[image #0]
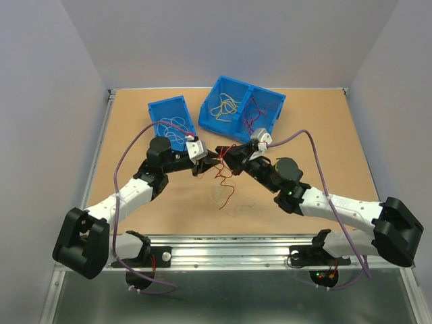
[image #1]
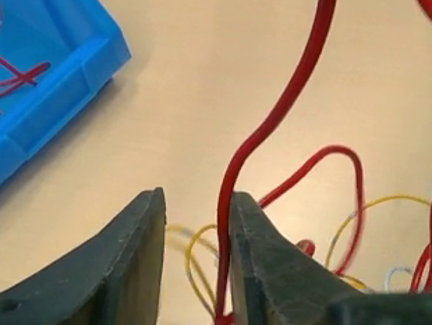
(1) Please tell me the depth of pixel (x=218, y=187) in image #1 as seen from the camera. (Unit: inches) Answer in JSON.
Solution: {"estimate_in": 14.7}
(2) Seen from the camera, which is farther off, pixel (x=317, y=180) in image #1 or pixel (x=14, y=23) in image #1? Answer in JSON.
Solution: {"estimate": "pixel (x=14, y=23) in image #1"}
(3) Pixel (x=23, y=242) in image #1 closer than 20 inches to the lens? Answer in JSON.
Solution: {"estimate": true}
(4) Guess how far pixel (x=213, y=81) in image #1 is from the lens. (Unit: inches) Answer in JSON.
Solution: {"estimate_in": 16.7}
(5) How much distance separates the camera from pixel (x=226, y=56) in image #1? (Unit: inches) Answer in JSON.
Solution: {"estimate_in": 17.1}
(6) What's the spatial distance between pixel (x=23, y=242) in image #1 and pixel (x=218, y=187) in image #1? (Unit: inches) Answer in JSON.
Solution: {"estimate_in": 5.5}
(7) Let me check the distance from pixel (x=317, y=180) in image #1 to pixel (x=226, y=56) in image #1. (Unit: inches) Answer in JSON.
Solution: {"estimate_in": 5.2}
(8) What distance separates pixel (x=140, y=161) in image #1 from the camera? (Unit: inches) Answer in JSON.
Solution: {"estimate_in": 15.6}
